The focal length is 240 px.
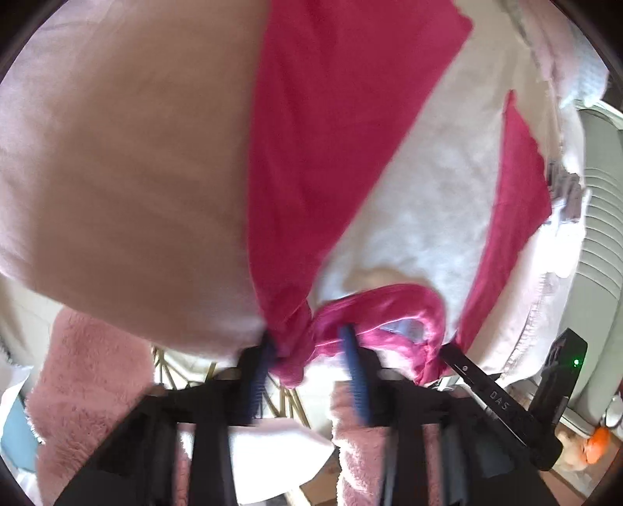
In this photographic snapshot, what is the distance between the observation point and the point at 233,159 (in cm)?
9.2

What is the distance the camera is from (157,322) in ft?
0.334

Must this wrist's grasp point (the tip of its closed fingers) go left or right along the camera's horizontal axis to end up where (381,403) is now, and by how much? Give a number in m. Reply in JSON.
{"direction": "right", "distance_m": 0.027}

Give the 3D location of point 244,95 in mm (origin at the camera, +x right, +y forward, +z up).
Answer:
(-28, 83, 73)

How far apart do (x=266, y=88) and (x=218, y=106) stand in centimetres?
2.2

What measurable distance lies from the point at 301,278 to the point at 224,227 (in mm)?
43

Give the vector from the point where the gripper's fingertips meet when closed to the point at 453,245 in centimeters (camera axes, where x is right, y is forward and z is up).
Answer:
(9.5, 0.7, 4.6)

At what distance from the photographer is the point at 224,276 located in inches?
4.26

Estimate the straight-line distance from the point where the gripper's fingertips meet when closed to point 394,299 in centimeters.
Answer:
5.1

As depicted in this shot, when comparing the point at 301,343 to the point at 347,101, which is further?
the point at 301,343

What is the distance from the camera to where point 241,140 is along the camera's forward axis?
0.090m

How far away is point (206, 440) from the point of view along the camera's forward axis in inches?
2.05

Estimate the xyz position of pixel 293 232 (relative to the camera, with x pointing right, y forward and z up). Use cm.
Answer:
(-0.7, 10.7, 1.4)

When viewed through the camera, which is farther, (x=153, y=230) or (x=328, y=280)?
(x=328, y=280)

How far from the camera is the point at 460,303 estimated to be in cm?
16.1

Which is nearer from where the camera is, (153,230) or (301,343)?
(153,230)

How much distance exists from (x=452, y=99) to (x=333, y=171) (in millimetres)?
90

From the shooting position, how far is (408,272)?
0.136 meters

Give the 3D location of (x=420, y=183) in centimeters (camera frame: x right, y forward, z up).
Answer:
(6.1, 11.7, 4.4)

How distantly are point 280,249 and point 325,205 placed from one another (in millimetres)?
29

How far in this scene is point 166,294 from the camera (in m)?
0.100

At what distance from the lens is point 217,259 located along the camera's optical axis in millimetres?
104

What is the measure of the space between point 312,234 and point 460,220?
100 mm

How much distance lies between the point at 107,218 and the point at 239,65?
0.295ft
